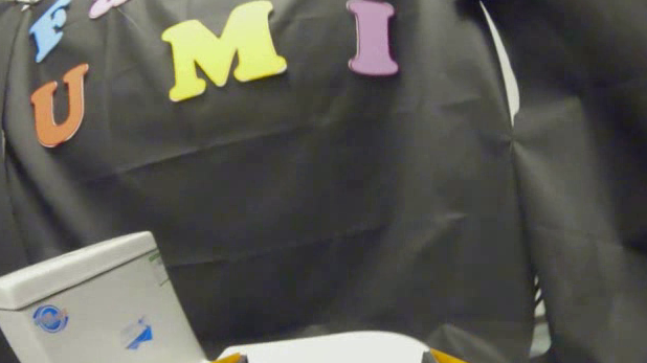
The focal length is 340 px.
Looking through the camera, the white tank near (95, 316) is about 39.4 cm away.
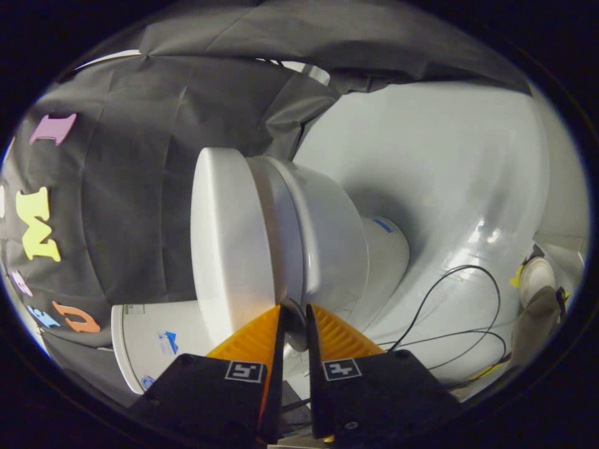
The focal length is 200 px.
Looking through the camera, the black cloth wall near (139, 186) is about 65.3 cm away.
